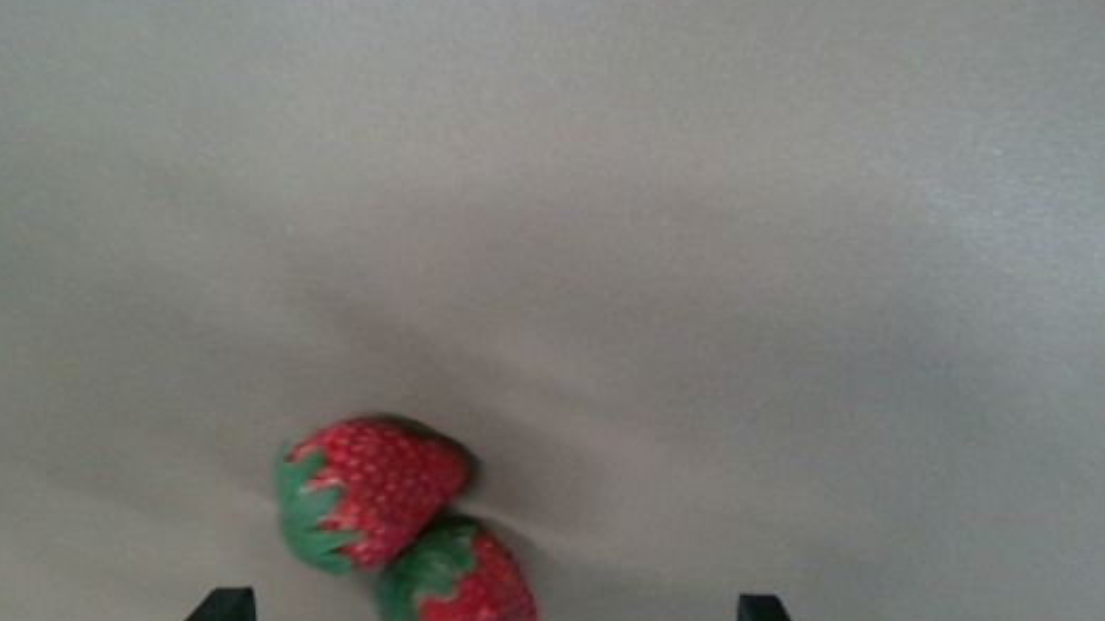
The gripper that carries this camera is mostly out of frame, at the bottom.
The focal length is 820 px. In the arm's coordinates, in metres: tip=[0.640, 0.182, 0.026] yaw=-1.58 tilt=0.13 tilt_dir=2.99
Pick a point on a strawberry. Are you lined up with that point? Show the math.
Strawberry: at (453, 596)
Where the gripper would land: (509, 575)
Error right in the image ≈ -0.012 m
Error up in the image ≈ -0.001 m
Image right, in the arm's axes = (cos(yaw), sin(yaw)) = (cos(-1.58), sin(-1.58)) = (-0.009, -1.000)
Image up, in the arm's axes = (-sin(yaw), cos(yaw)) = (1.000, -0.009)
Move = error right * image right + error up * image up = -0.012 * (-0.009, -1.000) + (-0.001) * (1.000, -0.009) = (-0.001, 0.012) m
Target = tip + move = (0.640, 0.182) + (-0.001, 0.012) = (0.639, 0.194) m
Length of the move = sqrt((-0.001)^2 + 0.012^2) = 0.012 m
Lined up (within 0.02 m)? 0.012 < 0.02, so yes
